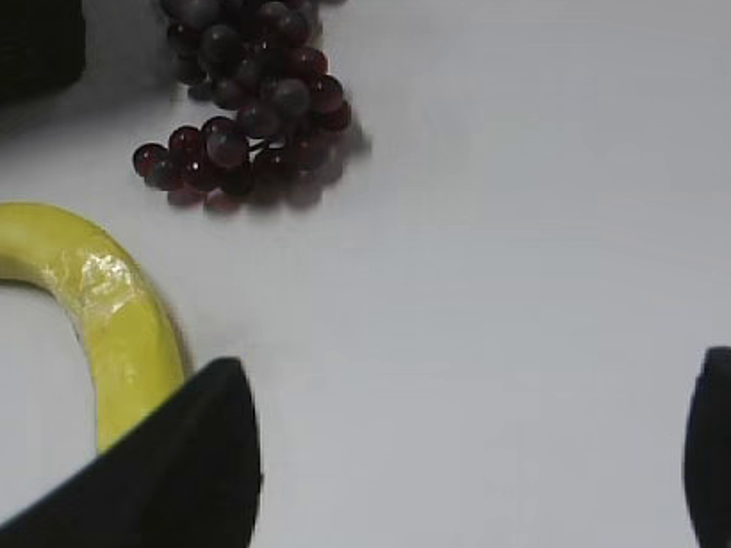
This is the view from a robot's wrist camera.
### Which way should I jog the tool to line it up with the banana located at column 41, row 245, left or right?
left

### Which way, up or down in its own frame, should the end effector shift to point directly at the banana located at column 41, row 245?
down

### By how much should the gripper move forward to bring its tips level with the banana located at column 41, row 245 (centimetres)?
around 24.7 centimetres

